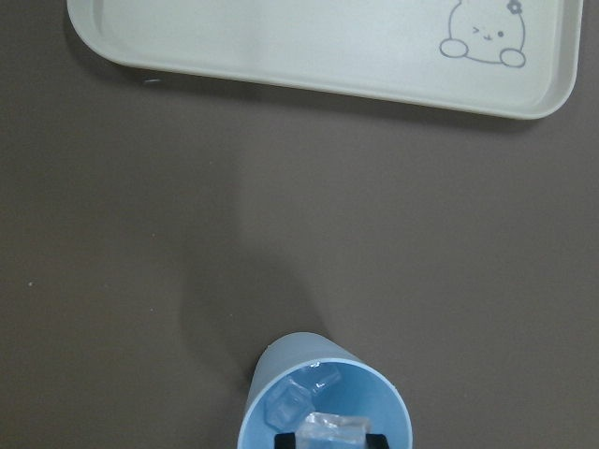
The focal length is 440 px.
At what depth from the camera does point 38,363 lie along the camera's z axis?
0.797ft

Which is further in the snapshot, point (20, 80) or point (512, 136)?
point (512, 136)

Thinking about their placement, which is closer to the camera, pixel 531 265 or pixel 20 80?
pixel 20 80

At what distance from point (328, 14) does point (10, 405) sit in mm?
290

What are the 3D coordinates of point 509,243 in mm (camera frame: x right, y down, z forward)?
(138, 11, 286)

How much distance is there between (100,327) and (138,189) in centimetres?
8.2

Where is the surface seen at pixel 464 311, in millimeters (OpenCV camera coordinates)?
(106, 55, 282)

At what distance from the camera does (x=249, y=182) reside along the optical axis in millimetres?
259

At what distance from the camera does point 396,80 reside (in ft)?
0.884

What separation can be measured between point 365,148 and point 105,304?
0.179 m

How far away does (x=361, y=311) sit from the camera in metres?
0.271

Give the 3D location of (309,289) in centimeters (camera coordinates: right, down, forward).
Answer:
(0.6, 3.8, 26.6)

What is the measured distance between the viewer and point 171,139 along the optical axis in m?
0.252

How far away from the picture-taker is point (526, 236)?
0.942ft

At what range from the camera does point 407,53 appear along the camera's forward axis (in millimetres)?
271

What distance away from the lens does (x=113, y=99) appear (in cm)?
24.7

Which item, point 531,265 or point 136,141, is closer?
point 136,141

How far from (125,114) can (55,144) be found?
42mm

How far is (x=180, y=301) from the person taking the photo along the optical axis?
0.834 ft

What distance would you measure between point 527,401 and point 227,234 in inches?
8.92

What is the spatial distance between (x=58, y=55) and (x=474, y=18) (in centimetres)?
25.1
